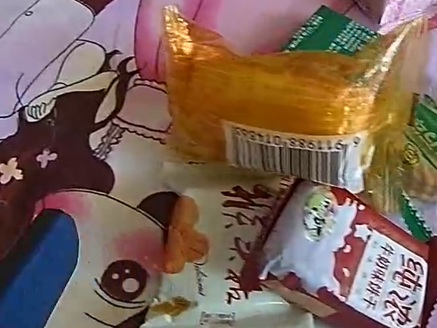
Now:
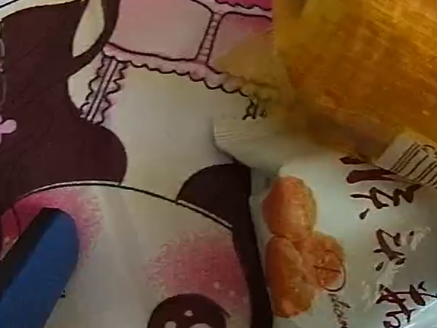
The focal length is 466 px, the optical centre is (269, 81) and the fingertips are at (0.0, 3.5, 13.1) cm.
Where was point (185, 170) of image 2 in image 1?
[145, 192]
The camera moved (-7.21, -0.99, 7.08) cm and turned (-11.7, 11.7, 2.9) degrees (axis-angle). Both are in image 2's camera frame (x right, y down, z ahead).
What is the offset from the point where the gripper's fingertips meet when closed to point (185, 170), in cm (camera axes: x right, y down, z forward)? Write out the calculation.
Match in image 1: (145, 192)
Lens distortion: small
With the camera's turn undone = (145, 192) rotated by (11.7, -11.7, -2.9) degrees = (45, 108)
Disparity in x = 45 - 185 = -140 px
Pixels from centre = 45 - 269 = -224 px
Depth = (focal length × move right - pixels from centre × move ahead) / disparity = (466 × (-7.21) - (-224) × 7.08) / (-140) = (-3359.86 - (-1585.92)) / (-140) = -1773.94 / (-140) = 12.7 cm
Right of the camera = (x - centre x) × depth / focal length = (185 - 269) × 12.7 / 466 = -2.3 cm
Down from the camera = (y - centre y) × depth / focal length = (170 - 81) × 12.7 / 466 = 2.4 cm
Offset = (right, down, depth) - fingertips = (-2.3, 2.4, 12.7) - (0.0, 3.5, 13.1) = (-2.3, -1.1, -0.4) cm
Between the fingers? maybe
